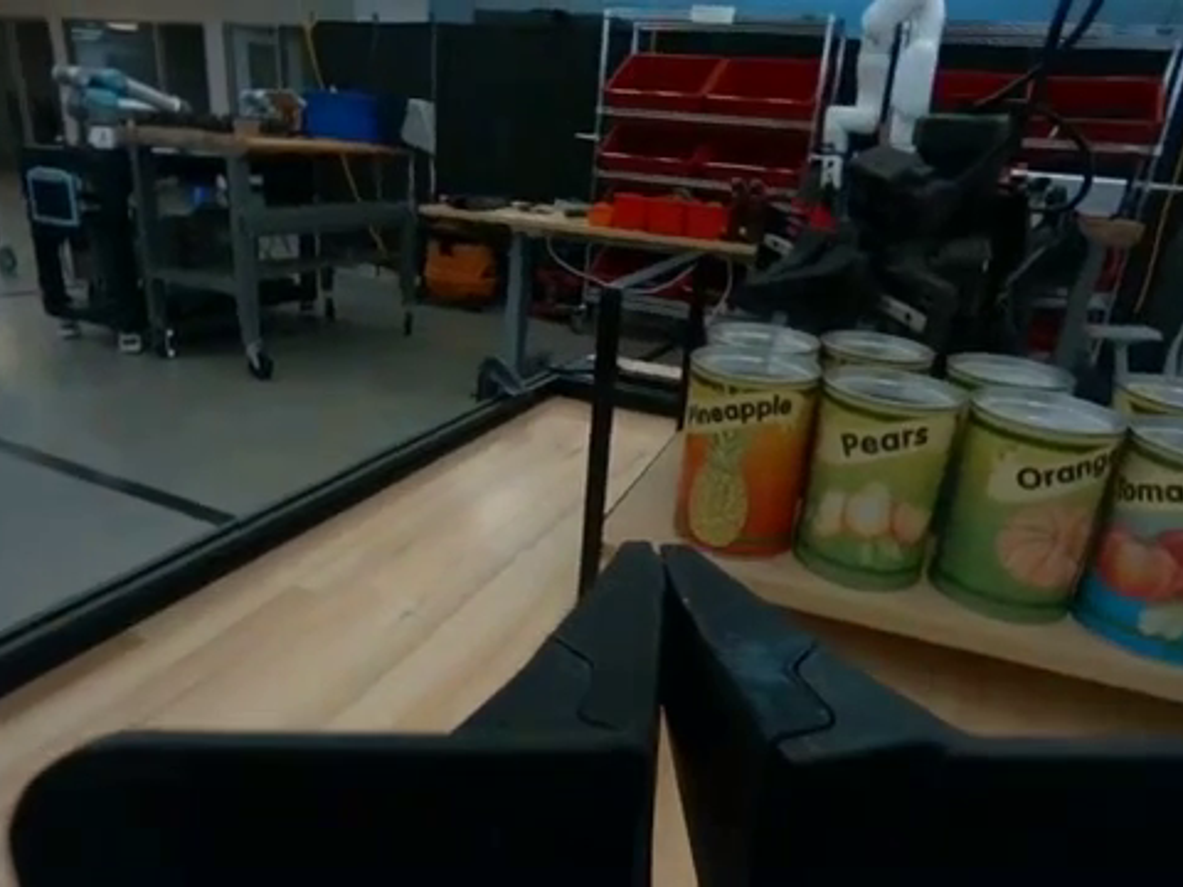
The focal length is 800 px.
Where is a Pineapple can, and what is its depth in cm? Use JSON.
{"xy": [750, 385], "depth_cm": 40.2}
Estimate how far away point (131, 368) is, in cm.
381.8
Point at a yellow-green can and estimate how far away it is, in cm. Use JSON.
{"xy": [1149, 395], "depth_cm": 42.4}
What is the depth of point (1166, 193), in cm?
337.7
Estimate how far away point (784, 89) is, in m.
4.037
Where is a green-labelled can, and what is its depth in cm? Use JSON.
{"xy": [886, 407], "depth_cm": 38.1}
